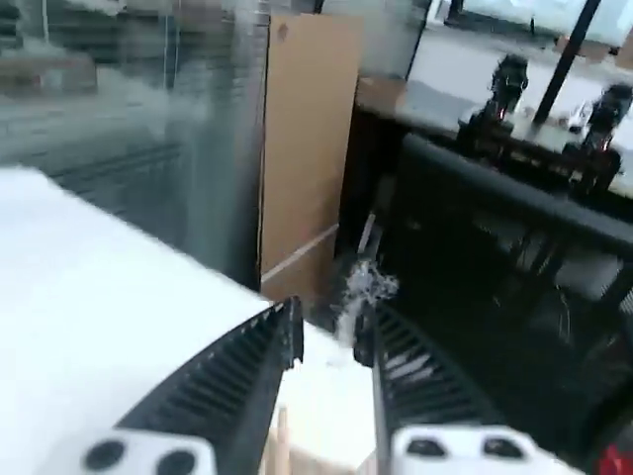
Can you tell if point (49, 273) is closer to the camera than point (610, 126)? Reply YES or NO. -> YES
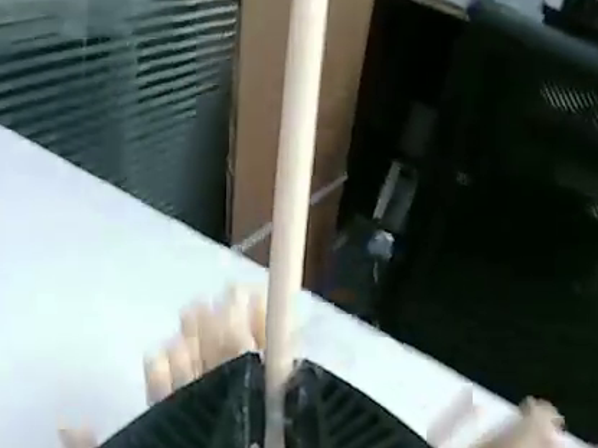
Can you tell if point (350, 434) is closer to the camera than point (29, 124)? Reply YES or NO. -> YES
